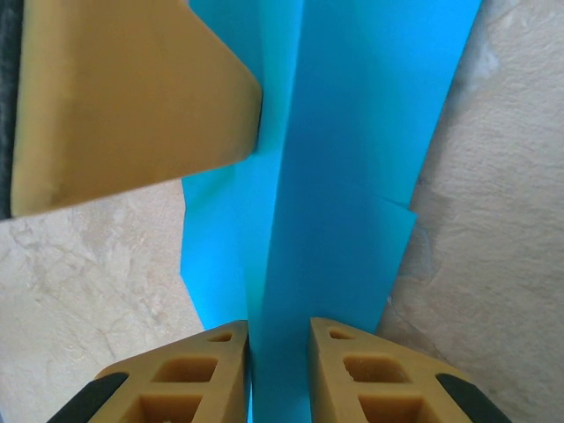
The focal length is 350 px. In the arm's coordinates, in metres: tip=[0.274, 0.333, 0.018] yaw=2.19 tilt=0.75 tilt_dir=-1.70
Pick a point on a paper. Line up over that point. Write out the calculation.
Paper: pixel (353, 132)
Spot straight below the gripper: (282, 334)
Gap right in the picture ≈ 0.024 m
Gap up in the picture ≈ 0.051 m
Picture right, in the arm's axes = (cos(yaw), sin(yaw)) = (cos(2.19), sin(2.19)) = (-0.580, 0.814)
Picture up, in the arm's axes = (-sin(yaw), cos(yaw)) = (-0.814, -0.580)
Move = gap right * picture right + gap up * picture up = 0.024 * (-0.580, 0.814) + 0.051 * (-0.814, -0.580) = (-0.055, -0.010) m
Target = tip + move = (0.274, 0.333) + (-0.055, -0.010) = (0.219, 0.323) m
Distance to move = sqrt((-0.055)^2 + (-0.010)^2) = 0.056 m
Lined up before the move (within 0.02 m)? 0.056 >= 0.02, so no
